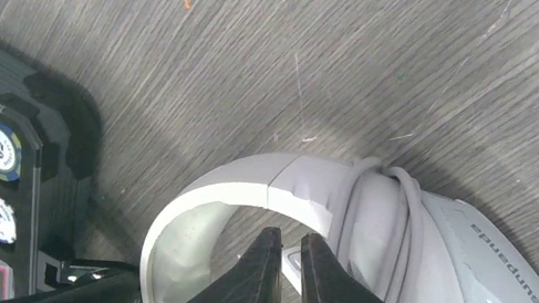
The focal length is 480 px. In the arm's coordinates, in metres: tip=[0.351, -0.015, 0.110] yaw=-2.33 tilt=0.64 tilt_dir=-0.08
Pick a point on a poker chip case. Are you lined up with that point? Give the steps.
Poker chip case: at (32, 102)
Spot straight below the gripper: (323, 207)
Offset right in the picture ≈ -0.184 m
Offset up in the picture ≈ 0.015 m
Picture right, in the arm's axes = (cos(yaw), sin(yaw)) = (cos(-2.33), sin(-2.33)) = (-0.688, -0.725)
Picture up, in the arm's axes = (-sin(yaw), cos(yaw)) = (0.725, -0.688)
Move = offset right × picture right + offset up × picture up = -0.184 × (-0.688, -0.725) + 0.015 × (0.725, -0.688) = (0.137, 0.123) m
New position = tip + move = (0.351, -0.015) + (0.137, 0.123) = (0.488, 0.108) m
Length of the move = √(0.137² + 0.123²) = 0.184 m
Lined up (within 0.02 m)? 0.184 ≥ 0.02, so no
